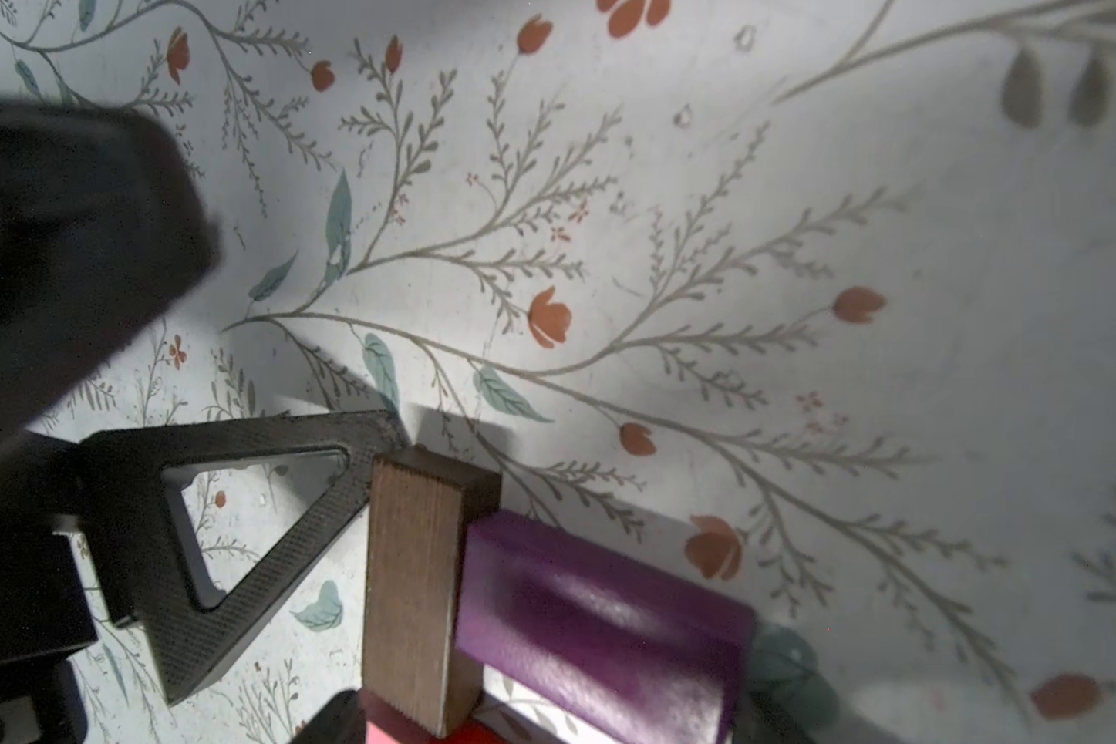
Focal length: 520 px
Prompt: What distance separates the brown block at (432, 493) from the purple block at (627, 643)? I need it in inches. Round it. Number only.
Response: 2

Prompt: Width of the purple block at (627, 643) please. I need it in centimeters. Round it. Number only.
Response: 3

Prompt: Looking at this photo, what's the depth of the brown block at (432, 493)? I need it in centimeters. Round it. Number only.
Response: 12

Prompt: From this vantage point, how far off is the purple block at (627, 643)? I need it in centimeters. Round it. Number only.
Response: 10

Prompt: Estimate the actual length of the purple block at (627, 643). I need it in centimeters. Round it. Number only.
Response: 6

